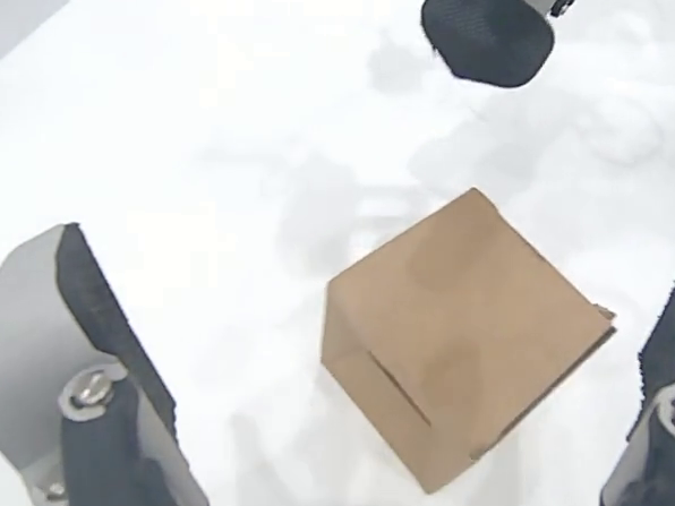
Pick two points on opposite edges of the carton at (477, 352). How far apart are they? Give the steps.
Actual size: about 7.8 cm
Edge pixels: (388, 241), (526, 413)
Apparent size = sqrt((526 - 388)^2 + (413 - 241)^2) = 221 px
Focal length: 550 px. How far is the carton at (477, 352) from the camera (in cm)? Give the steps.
Depth = focal length * actual size / apparent size = 550 * 7.8 / 221 = 19.4 cm
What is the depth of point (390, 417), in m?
0.222
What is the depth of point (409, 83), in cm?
38.0
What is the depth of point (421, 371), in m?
0.182
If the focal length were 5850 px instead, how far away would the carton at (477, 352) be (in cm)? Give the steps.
Depth = focal length * actual size / apparent size = 5850 * 7.8 / 221 = 206.5 cm
